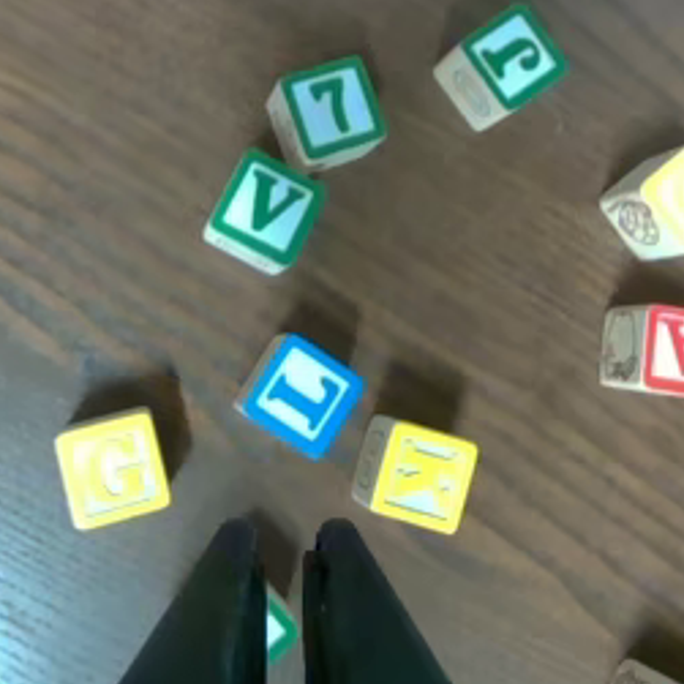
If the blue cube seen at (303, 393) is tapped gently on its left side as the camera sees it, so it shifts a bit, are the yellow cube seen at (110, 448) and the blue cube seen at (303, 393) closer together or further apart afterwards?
further apart
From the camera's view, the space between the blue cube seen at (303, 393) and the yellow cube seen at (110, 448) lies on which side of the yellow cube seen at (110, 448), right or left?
right
